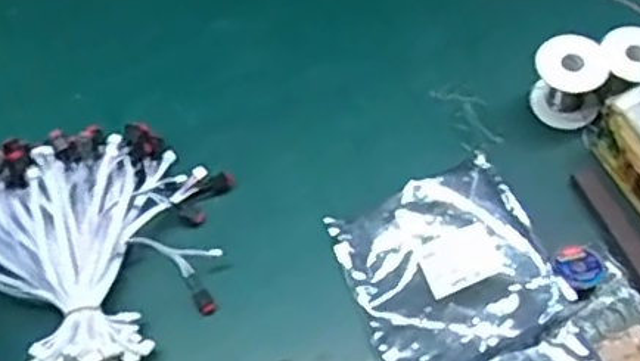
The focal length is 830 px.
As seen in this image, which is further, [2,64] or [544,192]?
[2,64]

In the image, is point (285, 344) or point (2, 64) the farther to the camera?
point (2, 64)

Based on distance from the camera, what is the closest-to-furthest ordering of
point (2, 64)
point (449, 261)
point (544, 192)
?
point (449, 261), point (544, 192), point (2, 64)

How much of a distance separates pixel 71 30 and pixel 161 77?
115mm

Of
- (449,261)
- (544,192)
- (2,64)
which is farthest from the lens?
(2,64)

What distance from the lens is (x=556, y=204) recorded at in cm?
75.2

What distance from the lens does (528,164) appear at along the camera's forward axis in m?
0.77

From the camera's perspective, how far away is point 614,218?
0.72 metres

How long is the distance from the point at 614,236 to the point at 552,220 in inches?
2.37

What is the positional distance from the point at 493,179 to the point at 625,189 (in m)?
0.13

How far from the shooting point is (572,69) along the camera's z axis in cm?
73.8

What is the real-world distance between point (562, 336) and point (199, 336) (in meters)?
0.30

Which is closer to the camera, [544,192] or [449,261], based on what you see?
[449,261]

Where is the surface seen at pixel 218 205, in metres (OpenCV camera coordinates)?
(-0.090, 0.022, 0.770)

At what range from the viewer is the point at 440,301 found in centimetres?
69.0

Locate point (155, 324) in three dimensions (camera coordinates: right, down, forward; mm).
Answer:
(-134, 117, 713)

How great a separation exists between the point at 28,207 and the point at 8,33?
0.28 meters

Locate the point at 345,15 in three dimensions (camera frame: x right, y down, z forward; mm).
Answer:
(30, -188, 937)

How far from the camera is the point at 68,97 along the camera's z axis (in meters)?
0.92

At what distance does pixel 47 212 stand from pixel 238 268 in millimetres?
171

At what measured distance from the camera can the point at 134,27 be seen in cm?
93.5

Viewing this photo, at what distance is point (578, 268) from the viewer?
0.71m

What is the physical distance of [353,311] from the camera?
2.321 feet
